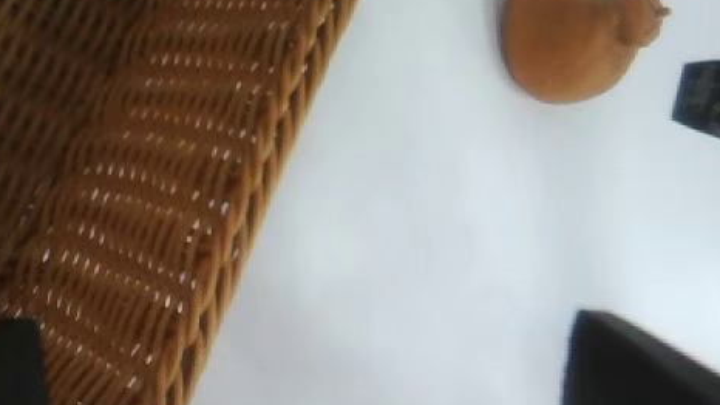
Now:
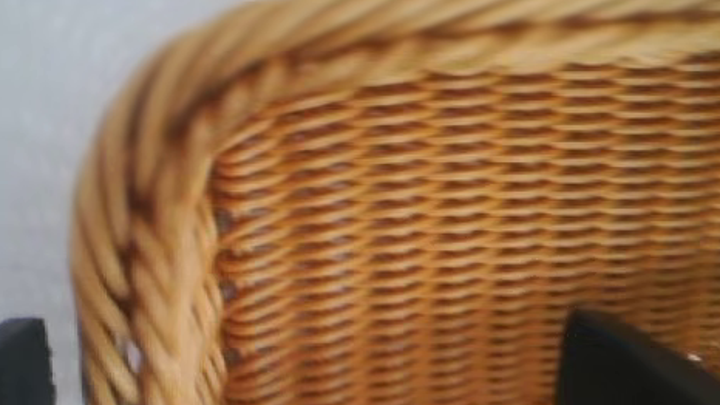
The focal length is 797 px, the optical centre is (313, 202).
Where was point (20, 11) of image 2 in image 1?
out of view
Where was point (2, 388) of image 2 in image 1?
on the gripper
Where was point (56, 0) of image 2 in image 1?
out of view
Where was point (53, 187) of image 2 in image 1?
out of view
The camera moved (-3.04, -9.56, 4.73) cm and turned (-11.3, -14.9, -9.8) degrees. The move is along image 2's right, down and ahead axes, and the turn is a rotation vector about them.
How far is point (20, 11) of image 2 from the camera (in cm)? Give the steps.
Match in image 1: out of view, so can't triangulate
Depth ≈ 19.1 cm
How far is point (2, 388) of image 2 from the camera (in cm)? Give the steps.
Match in image 1: it moves with the camera, so can't triangulate
Depth ≈ 10.5 cm
